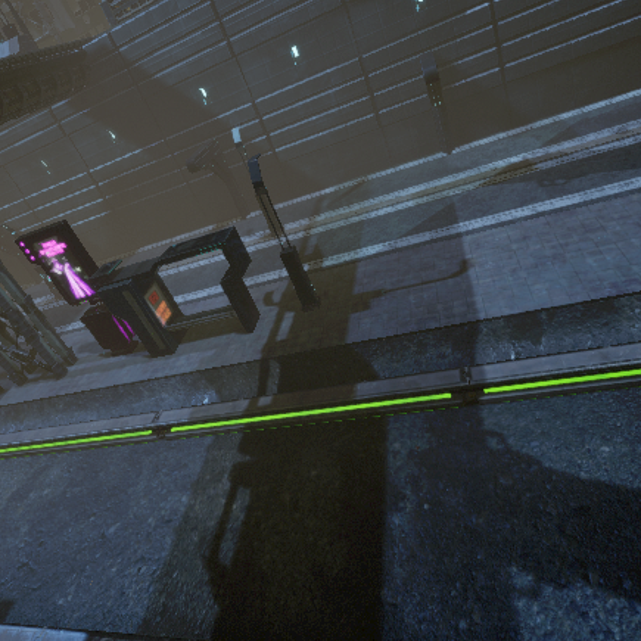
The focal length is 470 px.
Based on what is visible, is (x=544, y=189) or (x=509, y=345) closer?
(x=509, y=345)

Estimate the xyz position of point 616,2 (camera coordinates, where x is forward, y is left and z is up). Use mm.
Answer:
(20502, -12423, 13545)

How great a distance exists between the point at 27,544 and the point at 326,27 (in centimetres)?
2453

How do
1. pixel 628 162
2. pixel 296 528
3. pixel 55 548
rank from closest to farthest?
pixel 296 528
pixel 55 548
pixel 628 162

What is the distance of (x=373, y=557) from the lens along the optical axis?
10.5 meters

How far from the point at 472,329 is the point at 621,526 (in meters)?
5.71

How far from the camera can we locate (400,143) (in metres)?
25.3

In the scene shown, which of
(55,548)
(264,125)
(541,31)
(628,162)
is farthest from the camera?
(264,125)

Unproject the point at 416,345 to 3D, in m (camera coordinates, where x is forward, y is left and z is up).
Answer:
(14.32, -2.75, -0.68)

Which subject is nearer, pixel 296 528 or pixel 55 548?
pixel 296 528

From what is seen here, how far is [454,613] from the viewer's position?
9255 millimetres

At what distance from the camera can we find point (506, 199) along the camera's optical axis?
18631 mm

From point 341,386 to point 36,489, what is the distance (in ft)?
38.1

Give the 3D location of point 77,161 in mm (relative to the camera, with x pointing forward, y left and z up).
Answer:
(28170, 15568, 10203)

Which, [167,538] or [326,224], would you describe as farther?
[326,224]

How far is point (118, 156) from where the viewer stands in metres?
27.9

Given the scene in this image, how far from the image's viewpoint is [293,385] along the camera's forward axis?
15434 mm

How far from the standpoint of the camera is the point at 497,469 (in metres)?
11.2

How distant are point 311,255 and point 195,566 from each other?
13.0m

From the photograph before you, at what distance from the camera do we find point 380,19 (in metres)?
21.9

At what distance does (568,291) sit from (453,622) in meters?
8.70

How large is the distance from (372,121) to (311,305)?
12868 mm

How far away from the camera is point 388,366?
1453 centimetres
